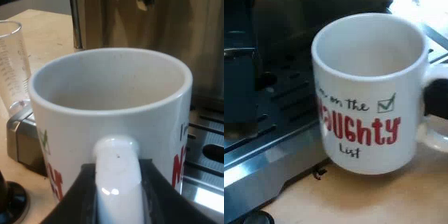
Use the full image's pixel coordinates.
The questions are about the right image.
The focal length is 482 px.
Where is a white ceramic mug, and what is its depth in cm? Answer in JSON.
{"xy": [368, 99], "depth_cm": 30.9}
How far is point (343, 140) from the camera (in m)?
0.347
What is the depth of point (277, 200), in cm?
41.8
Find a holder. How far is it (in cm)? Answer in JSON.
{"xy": [234, 59], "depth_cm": 25.2}
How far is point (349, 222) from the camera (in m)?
0.407
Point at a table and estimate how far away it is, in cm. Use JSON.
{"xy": [438, 218], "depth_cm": 41.5}
